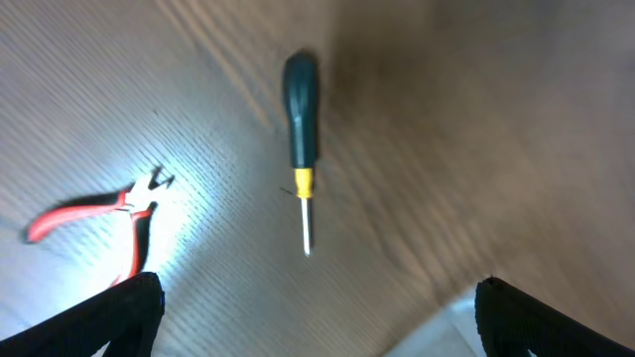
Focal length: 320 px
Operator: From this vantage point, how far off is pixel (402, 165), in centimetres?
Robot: 25.7 centimetres
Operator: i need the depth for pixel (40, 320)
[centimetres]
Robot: 25.4 centimetres
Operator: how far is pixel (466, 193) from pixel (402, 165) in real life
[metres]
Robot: 0.063 metres
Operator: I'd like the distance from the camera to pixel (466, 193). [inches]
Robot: 10.6 inches
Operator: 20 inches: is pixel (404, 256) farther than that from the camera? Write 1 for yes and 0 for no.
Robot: 0
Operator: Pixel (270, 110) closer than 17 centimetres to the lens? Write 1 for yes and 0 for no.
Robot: 0
